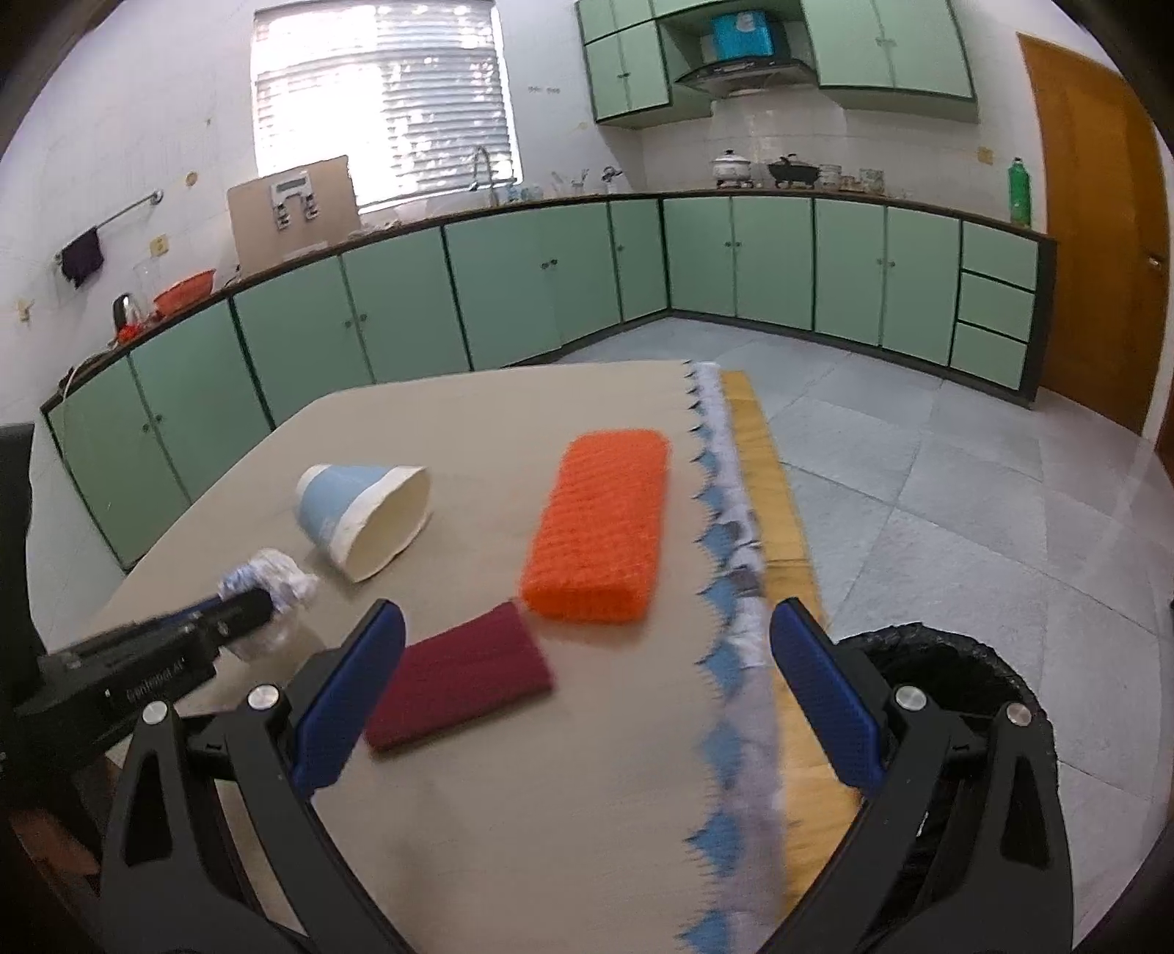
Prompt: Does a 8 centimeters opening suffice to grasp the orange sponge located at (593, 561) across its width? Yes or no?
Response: Yes.

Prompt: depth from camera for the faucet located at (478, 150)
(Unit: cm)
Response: ~184.4 centimeters.

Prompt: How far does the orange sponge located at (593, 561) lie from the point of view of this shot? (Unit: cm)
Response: ~18.9 centimeters.

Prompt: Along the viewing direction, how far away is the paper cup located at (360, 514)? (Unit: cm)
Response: ~21.9 centimeters.

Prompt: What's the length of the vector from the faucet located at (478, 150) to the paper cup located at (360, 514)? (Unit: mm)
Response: ~2428 millimeters.

